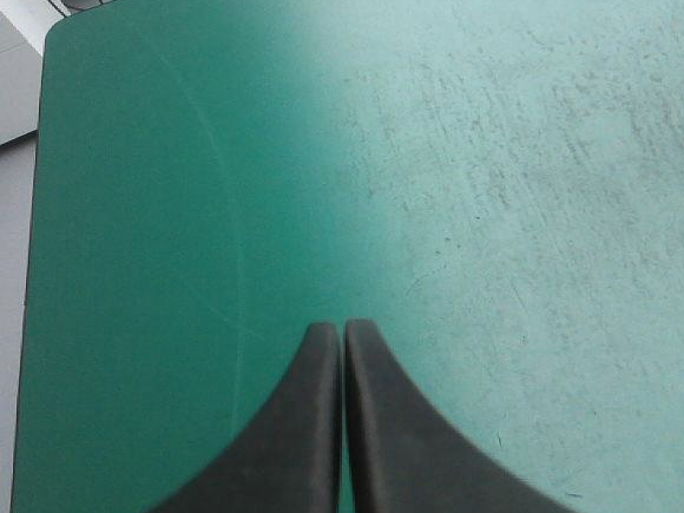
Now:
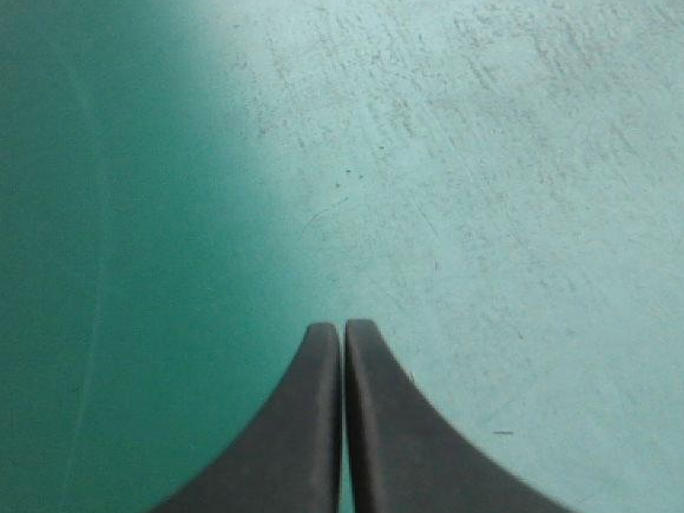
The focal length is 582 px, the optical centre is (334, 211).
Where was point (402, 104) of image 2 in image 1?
[499, 174]
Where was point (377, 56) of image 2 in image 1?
[477, 121]
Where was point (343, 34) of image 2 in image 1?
[446, 96]
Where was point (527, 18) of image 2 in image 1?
[625, 89]
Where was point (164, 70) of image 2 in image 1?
[284, 123]
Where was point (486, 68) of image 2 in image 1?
[580, 143]
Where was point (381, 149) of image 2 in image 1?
[478, 219]
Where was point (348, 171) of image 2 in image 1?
[447, 239]
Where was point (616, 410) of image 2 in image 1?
[671, 487]
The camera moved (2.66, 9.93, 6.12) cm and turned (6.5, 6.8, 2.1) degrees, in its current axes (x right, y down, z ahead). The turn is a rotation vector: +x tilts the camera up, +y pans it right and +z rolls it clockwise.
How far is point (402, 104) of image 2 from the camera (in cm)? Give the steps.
In image 1: (499, 174)
Lens distortion: small
Corrected for the turn = (499, 174) rotated by (-6.5, -6.8, -2.1) degrees = (426, 236)
Shift in y = 236 - 104 = 132 px
Pixels from centre = 236 - 211 = 25 px
Depth = (focal length · move down - pixels from centre · move ahead) / shift = (582 · 9.93 - 25 · 6.12) / 132 = (5779.26 - 153) / 132 = 5626.26 / 132 = 42.6 cm
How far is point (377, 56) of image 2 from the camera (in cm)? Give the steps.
In image 1: (477, 121)
Lens distortion: small
Corrected for the turn = (477, 121) rotated by (-6.5, -6.8, -2.1) degrees = (402, 185)
Shift in y = 185 - 56 = 129 px
Pixels from centre = 185 - 211 = -26 px
Depth = (focal length · move down - pixels from centre · move ahead) / shift = (582 · 9.93 - (-26) · 6.12) / 129 = (5779.26 - (-159.12)) / 129 = 5938.38 / 129 = 46.0 cm
